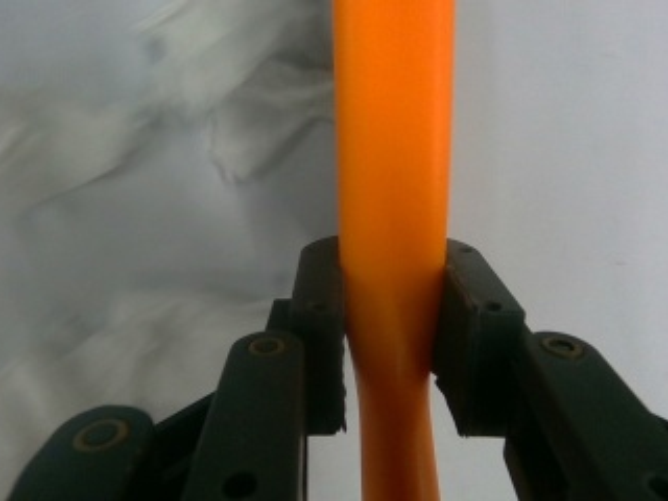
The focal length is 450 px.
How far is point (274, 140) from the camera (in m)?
0.14
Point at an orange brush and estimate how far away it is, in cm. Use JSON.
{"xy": [391, 157], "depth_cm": 8.3}
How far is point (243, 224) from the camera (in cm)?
14.2
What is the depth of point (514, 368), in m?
0.07
